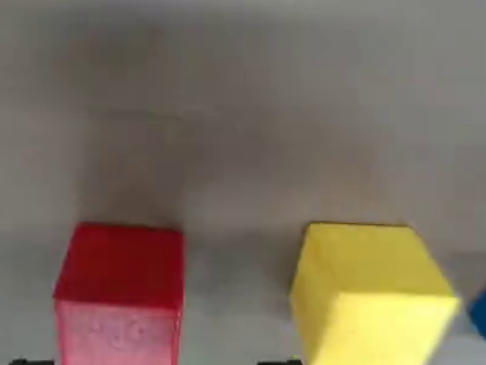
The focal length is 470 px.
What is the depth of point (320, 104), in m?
0.181
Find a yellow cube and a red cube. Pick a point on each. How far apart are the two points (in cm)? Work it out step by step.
Yellow cube: at (373, 301), depth ≈ 17.3 cm
Red cube: at (119, 286), depth ≈ 17.7 cm
Offset in the image plane ≈ 9.5 cm
Depth offset = 17.7 − 17.3 = 0.4 cm
Straight-line distance = √(offset in the image plane² + depth offset²) = √(9.5² + 0.4²) = 9.5 cm
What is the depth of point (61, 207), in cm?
20.5
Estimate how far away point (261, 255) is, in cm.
22.2
